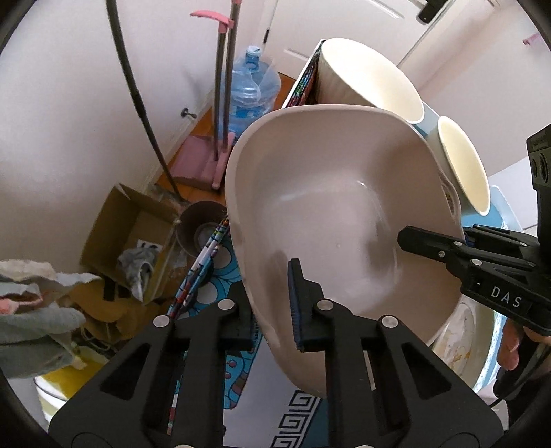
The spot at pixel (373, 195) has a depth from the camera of 5.9in.
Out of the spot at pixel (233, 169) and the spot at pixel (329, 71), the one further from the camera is the spot at pixel (329, 71).
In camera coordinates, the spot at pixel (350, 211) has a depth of 5.7in.
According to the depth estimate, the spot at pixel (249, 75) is 23.6in from the camera.
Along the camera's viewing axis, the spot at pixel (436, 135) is 5.7in out.
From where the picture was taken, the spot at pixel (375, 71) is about 6.0in away.
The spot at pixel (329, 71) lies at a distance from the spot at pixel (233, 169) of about 4.8in.
